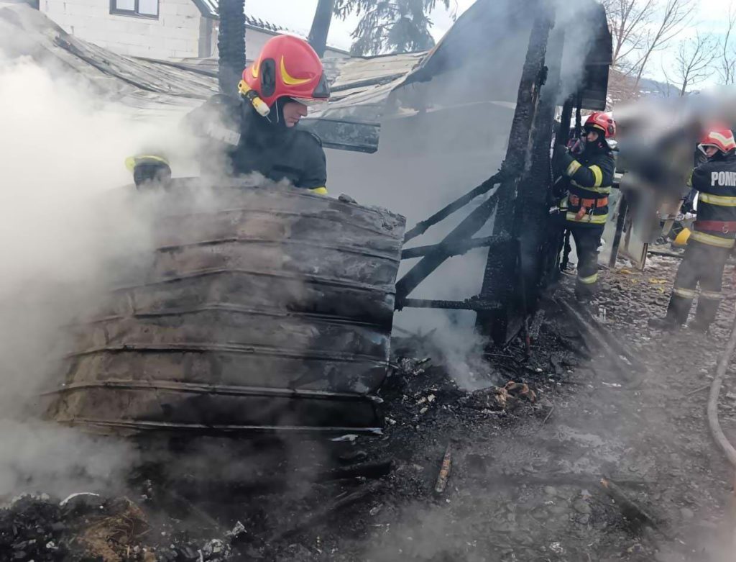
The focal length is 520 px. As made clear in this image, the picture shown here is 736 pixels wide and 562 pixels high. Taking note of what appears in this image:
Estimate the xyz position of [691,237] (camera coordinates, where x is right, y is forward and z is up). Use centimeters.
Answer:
(345, 560, 46)

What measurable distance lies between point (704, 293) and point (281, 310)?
16.9 feet

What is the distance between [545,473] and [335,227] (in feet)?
6.69

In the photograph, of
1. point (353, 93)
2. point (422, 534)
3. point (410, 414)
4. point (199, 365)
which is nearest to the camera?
point (199, 365)

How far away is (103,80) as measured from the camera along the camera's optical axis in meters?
6.70

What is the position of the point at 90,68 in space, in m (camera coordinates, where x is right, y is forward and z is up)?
(-3.60, 6.80, 2.76)

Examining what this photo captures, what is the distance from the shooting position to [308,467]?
287cm

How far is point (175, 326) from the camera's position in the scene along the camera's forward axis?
2389 mm

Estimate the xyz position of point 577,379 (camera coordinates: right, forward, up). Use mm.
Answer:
(1835, 4594, -863)

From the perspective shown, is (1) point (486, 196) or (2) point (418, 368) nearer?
(2) point (418, 368)

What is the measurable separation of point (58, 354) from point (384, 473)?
190 centimetres

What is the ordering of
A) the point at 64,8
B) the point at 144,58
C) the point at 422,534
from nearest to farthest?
the point at 422,534
the point at 144,58
the point at 64,8

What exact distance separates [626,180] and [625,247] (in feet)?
5.22

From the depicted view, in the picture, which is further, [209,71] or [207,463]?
[209,71]

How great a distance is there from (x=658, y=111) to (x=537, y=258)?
214 centimetres

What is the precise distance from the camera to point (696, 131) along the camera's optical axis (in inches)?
215

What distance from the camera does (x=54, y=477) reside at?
246 cm

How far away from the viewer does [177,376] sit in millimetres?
2305

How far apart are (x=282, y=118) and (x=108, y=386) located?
211cm

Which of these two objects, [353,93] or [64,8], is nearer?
[353,93]

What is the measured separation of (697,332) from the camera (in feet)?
18.8

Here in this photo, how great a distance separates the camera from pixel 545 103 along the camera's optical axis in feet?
15.6

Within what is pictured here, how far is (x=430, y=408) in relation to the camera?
13.0 feet
